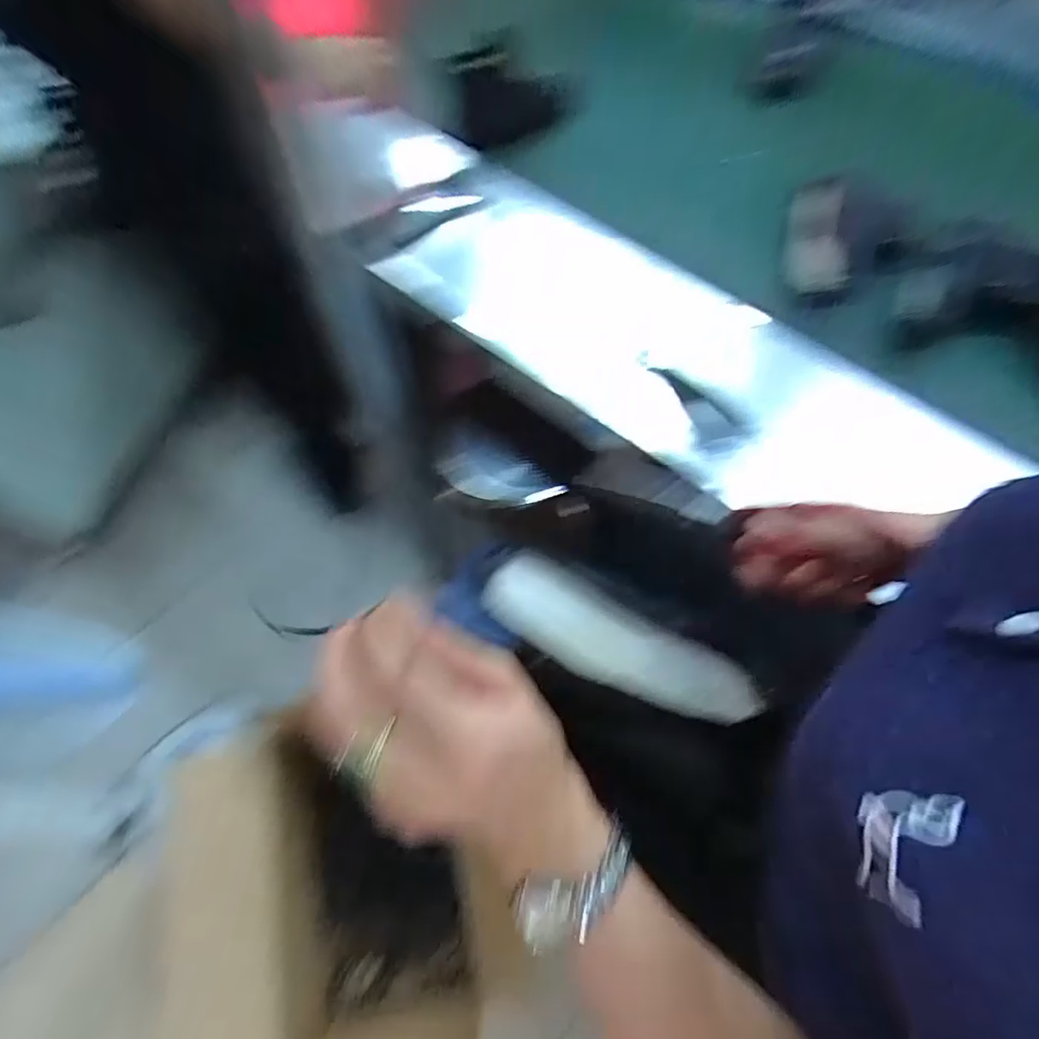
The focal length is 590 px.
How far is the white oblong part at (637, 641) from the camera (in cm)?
41.2
